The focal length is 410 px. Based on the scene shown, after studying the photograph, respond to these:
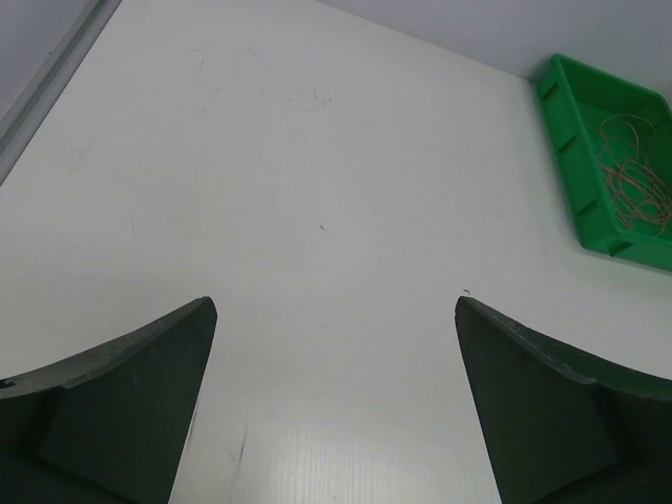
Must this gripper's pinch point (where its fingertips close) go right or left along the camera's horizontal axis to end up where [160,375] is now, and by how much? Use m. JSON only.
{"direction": "left", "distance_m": 0.040}

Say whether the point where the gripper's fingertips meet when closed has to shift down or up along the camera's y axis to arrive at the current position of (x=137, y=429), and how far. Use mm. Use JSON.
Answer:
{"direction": "down", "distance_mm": 21}

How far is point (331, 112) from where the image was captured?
0.53 metres

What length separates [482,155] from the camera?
1.892 ft

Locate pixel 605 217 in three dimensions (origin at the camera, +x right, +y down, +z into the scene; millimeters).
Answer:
(357, -59, 509)

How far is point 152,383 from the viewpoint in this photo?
0.10 meters

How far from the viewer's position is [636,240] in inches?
19.50

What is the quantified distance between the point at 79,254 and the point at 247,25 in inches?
16.00

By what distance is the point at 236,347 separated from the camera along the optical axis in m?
0.36

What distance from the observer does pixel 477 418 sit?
1.295 ft

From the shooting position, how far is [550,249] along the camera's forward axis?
0.53 metres

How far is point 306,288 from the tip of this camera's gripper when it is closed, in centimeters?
25.7

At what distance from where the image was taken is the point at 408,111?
1.894 ft

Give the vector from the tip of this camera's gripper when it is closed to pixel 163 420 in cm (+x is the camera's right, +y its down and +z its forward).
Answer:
(-4.1, 2.4, -4.1)

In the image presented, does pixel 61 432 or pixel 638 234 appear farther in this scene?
pixel 638 234

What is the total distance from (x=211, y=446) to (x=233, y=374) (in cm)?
5.8

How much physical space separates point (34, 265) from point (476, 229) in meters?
0.46

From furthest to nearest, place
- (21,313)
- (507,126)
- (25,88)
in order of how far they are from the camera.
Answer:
1. (507,126)
2. (25,88)
3. (21,313)

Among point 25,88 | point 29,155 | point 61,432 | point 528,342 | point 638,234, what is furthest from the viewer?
point 638,234

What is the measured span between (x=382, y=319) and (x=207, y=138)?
0.904 ft

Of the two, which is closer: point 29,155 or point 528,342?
point 528,342

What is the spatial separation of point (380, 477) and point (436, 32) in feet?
2.21

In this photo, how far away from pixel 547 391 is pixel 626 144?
0.81 m

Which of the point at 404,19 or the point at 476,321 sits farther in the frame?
the point at 404,19

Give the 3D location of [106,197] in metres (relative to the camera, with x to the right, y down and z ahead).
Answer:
(-0.206, -0.063, 0.392)

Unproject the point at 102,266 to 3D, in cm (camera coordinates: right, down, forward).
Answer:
(-19.3, 0.1, 36.1)

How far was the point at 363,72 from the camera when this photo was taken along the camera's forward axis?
592 millimetres
